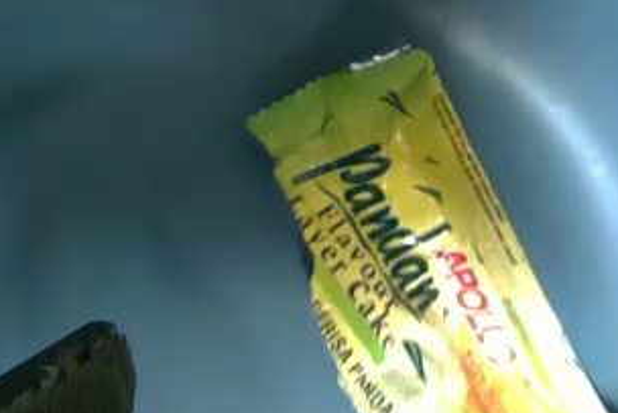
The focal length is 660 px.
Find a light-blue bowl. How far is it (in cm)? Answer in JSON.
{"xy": [9, 190], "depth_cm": 12.3}
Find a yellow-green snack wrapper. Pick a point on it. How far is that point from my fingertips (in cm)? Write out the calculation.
Where the fingertips would meet: at (385, 355), depth ≈ 9.5 cm
Yellow-green snack wrapper: at (460, 375), depth ≈ 13.8 cm
Ahead = object depth - fingertip depth = 13.8 - 9.5 = 4.3 cm
Right of the fingertips ≈ 1.5 cm
Down from the fingertips ≈ 2.0 cm
Straight-line distance = sqrt(ahead^2 + right^2 + down^2) = sqrt(4.3^2 + 1.5^2 + 2.0^2) = 5.0 cm
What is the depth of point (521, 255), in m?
0.15
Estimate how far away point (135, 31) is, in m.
0.13
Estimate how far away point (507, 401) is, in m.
0.14
